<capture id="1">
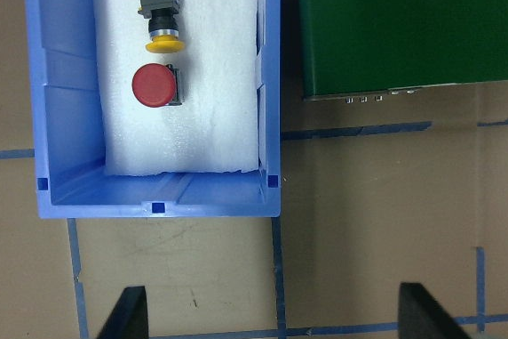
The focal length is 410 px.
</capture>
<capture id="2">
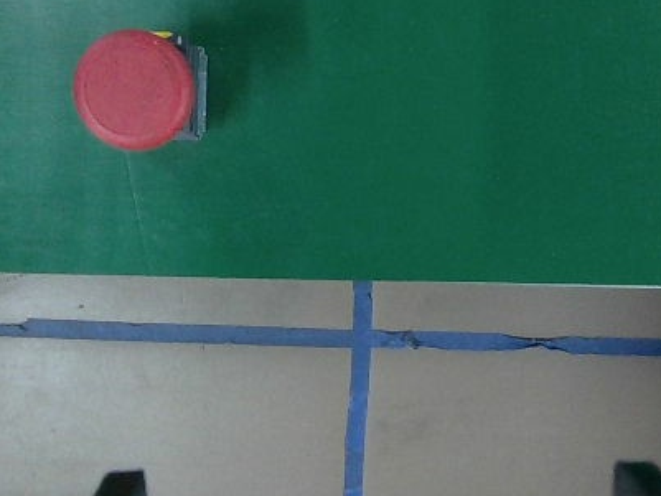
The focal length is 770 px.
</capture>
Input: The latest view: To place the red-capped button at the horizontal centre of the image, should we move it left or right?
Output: right
